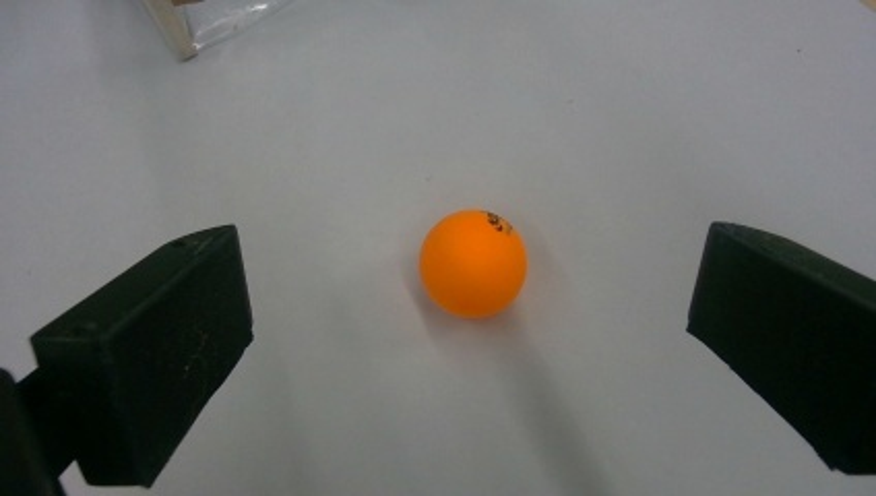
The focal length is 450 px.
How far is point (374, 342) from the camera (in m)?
0.179
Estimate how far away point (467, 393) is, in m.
0.170
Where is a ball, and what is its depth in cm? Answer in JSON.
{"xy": [474, 261], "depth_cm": 15.3}
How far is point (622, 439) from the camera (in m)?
0.161
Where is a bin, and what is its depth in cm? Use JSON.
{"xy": [205, 21], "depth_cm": 25.5}
